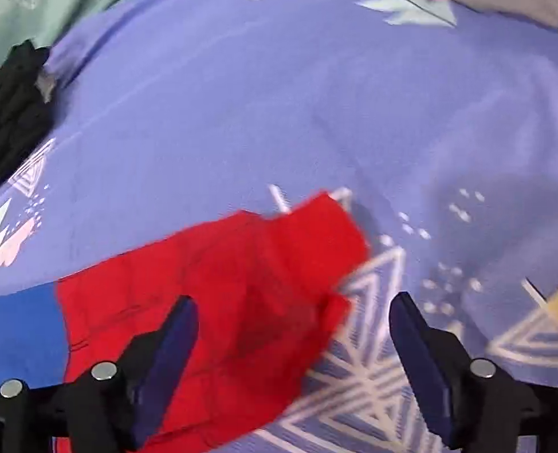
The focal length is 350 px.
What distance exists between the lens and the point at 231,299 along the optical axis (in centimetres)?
17.5

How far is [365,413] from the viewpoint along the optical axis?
133 millimetres

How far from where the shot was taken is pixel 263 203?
0.233 m

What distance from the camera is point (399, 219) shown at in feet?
0.621

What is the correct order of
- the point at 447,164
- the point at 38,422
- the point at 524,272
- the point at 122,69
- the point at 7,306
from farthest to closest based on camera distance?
the point at 122,69 → the point at 7,306 → the point at 447,164 → the point at 524,272 → the point at 38,422

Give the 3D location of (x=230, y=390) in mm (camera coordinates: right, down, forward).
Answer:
(-23, 76, 149)

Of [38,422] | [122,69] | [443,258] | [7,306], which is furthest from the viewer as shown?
[122,69]

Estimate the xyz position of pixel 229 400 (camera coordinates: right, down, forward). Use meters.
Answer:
(-0.023, 0.080, 0.148)

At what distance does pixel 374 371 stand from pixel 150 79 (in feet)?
1.296

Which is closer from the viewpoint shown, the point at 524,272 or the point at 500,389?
the point at 500,389

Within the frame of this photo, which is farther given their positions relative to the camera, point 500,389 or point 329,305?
point 329,305

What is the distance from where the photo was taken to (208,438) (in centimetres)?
14.5

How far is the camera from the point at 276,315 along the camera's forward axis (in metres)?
0.165

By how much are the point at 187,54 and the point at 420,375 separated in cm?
41.7

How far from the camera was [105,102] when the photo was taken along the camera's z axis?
0.399m

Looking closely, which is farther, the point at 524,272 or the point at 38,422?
the point at 524,272

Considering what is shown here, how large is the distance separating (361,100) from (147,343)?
23.0 cm

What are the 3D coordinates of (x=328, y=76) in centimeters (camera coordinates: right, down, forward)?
(4.2, -12.8, 28.1)

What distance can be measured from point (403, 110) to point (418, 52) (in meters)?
0.079

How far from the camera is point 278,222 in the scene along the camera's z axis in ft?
0.668

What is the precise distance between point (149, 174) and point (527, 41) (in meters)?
0.365

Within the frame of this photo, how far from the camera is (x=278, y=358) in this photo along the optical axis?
15.6cm

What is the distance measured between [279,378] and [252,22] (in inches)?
15.21
